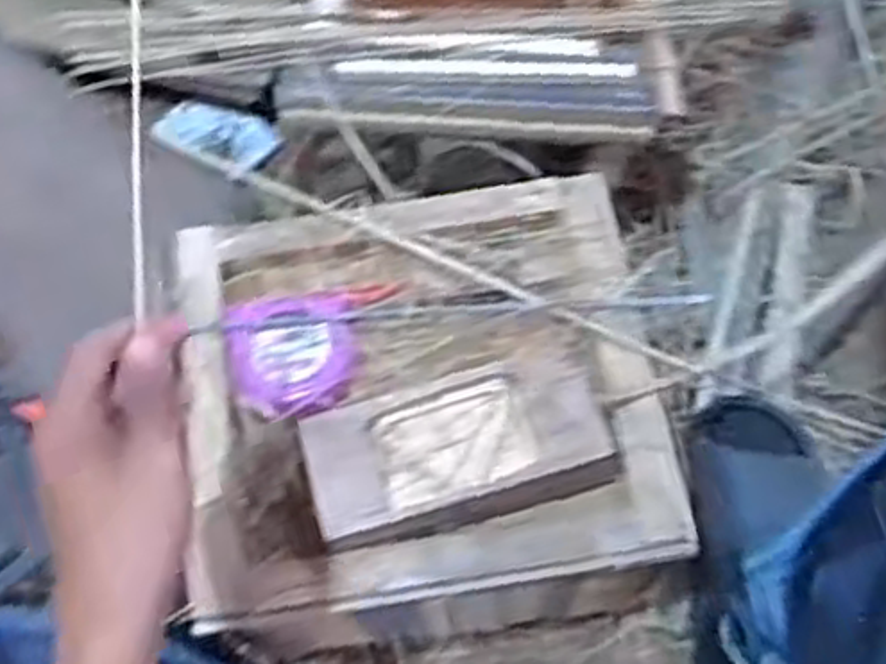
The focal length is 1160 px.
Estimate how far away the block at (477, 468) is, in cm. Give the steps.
Endpoints: (309, 489), (601, 406)
Real span ≈ 17.6 cm
Span in the image = √((601 − 309)² + (489 − 406)²) = 304 px
Depth = focal length × real span / span in the image = 1160 × 17.6 / 304 = 67.2 cm
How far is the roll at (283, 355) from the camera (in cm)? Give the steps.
Endpoints: (226, 355), (357, 355)
Real span ≈ 8.2 cm
Span in the image = 357 − 226 = 131 px
Depth = focal length × real span / span in the image = 1160 × 8.2 / 131 = 72.6 cm
